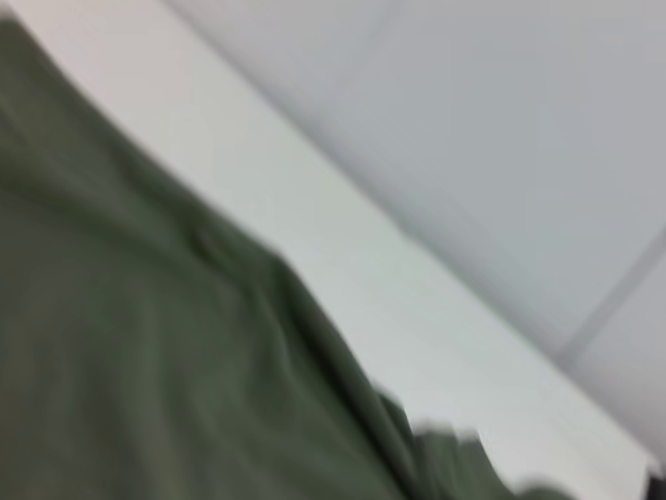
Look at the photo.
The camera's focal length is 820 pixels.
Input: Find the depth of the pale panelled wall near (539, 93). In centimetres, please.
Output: 85.6 centimetres, roughly.
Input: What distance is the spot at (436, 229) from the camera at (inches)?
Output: About 35.9 inches from the camera.
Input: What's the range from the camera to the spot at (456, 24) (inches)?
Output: It's roughly 35.5 inches from the lens.
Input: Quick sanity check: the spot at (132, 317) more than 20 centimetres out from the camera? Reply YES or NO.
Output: YES
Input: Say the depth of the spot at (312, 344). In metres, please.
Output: Around 0.470 metres.
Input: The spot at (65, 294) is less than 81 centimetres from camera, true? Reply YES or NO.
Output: YES
